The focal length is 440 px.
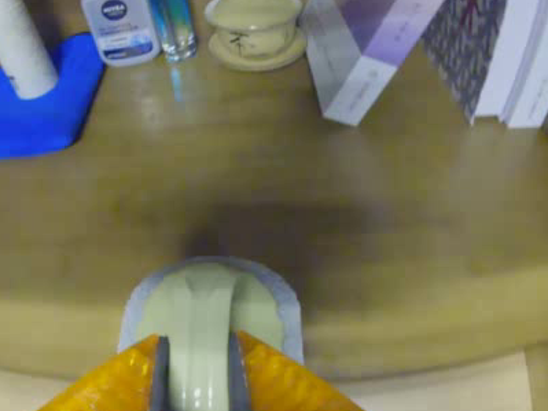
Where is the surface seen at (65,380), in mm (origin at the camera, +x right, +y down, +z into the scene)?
(-114, 120, 216)

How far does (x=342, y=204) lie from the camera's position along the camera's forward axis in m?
0.281

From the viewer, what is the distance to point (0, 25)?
0.923 feet

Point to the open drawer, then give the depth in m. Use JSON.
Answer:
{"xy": [488, 406], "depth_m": 0.289}

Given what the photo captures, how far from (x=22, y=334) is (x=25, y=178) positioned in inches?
5.75

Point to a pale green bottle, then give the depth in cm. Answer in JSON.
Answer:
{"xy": [202, 348], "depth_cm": 13.3}

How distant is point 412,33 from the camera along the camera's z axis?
0.252 metres

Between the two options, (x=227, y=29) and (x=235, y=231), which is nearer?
(x=235, y=231)

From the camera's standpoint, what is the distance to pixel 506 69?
0.885 feet

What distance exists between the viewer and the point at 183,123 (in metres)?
0.333

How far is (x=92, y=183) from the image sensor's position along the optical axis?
0.980 ft

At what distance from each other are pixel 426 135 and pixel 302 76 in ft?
0.399

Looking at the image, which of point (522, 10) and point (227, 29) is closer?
point (522, 10)

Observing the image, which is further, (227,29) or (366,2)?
(227,29)

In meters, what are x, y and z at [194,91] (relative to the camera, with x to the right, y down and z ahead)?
(-0.066, -0.110, 0.357)

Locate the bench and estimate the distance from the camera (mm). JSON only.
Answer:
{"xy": [404, 239], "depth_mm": 263}

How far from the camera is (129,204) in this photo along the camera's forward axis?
0.943 feet

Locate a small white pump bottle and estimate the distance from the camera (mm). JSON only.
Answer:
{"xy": [116, 18], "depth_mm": 334}

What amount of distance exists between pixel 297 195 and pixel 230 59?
0.161m

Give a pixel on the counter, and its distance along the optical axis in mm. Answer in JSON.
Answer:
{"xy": [269, 198], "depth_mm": 286}

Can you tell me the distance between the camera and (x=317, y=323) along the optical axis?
0.234 m

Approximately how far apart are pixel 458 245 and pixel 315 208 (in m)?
0.096
